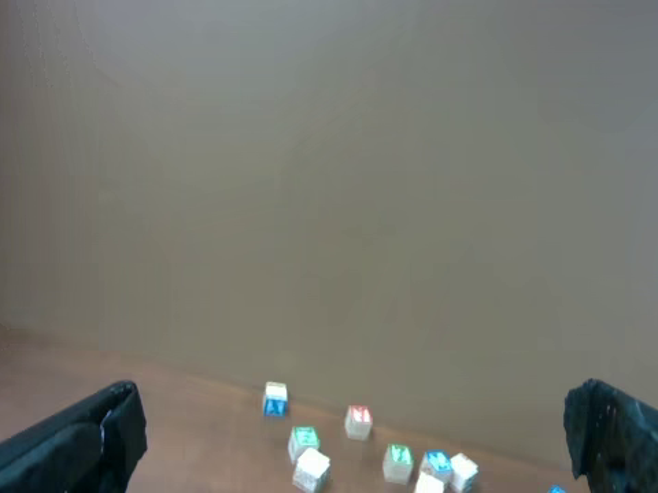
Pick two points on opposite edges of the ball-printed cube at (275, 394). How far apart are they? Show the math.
Real size ≈ 4.8 cm
Edge pixels: (275, 382), (275, 416)
Apparent size = 416 - 382 = 34 px
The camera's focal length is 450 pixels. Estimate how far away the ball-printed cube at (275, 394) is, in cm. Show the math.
Distance from the camera = focal length * real size / apparent size = 450 * 4.8 / 34 = 63.5 cm
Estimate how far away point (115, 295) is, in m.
0.636
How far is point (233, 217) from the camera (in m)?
0.608
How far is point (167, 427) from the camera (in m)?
0.551
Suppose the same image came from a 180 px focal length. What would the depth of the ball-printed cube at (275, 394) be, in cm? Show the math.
Distance from the camera = focal length * real size / apparent size = 180 * 4.8 / 34 = 25.4 cm
